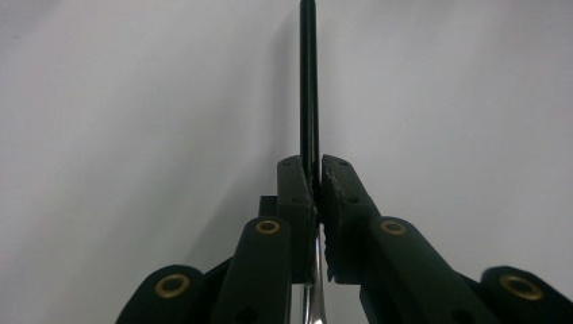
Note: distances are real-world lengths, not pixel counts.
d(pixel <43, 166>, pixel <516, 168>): 222 millimeters
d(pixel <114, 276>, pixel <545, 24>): 255 millimeters
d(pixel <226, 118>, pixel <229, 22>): 54 millimeters
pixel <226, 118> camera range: 140 millimeters
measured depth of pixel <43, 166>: 130 millimeters
